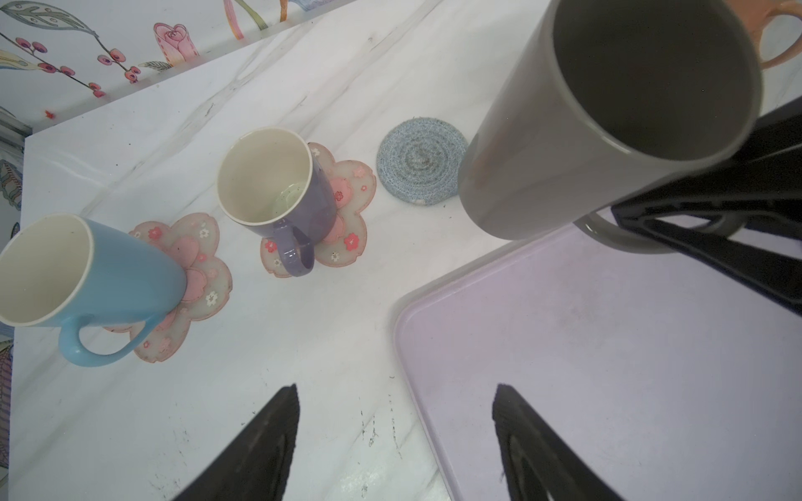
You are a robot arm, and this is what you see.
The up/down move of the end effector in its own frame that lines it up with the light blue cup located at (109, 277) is 1.4 inches down.
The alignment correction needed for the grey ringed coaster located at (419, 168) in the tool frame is 1.0 inches to the right and 0.6 inches up.
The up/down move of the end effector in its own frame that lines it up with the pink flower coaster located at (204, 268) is 3.0 inches down.
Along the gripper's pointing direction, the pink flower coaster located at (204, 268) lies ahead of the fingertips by 8.2 inches.
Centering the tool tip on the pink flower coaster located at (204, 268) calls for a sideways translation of 8.5 inches to the left.
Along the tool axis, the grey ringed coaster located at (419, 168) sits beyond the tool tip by 10.2 inches.
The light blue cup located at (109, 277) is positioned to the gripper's left.
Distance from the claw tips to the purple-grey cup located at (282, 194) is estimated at 10.9 inches.
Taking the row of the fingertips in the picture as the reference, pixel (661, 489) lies below it.
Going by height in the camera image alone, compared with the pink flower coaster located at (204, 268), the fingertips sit lower.
